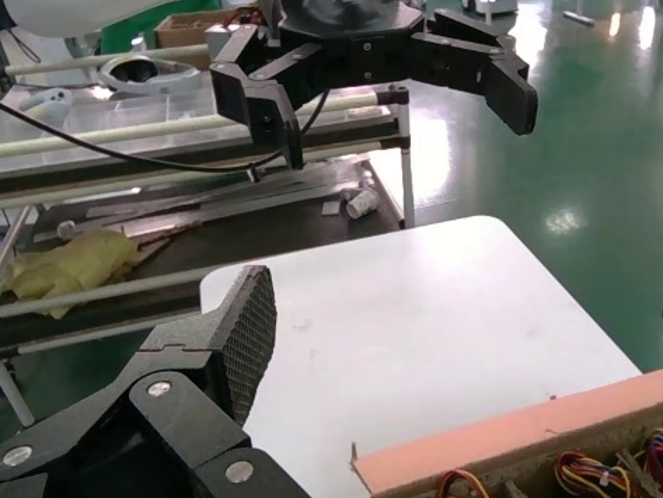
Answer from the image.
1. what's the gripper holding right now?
nothing, it's empty
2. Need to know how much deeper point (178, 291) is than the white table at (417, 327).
0.65 meters
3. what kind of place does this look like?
a workshop or lab
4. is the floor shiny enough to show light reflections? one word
yes
